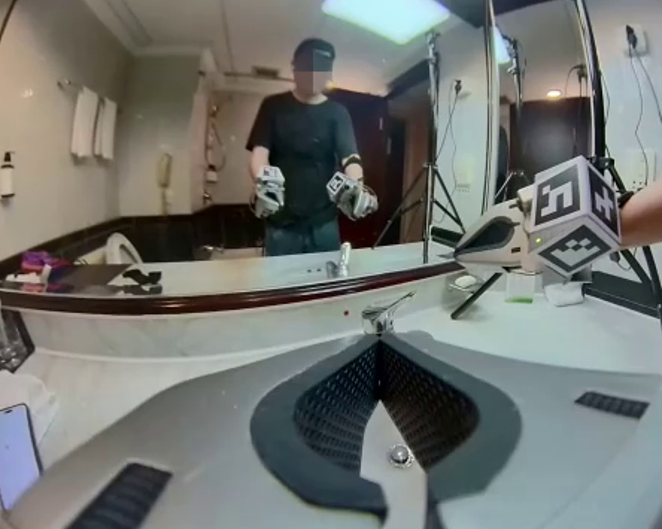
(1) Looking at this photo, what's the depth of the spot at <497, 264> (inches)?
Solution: Approximately 8.3 in.
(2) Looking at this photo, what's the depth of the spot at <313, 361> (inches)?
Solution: Approximately 3.5 in.
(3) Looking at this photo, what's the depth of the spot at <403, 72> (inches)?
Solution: Approximately 52.8 in.
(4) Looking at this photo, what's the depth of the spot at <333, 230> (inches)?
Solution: Approximately 46.1 in.
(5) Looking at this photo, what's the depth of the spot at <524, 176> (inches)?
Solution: Approximately 24.8 in.
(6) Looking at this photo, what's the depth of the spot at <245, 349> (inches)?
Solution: Approximately 17.8 in.
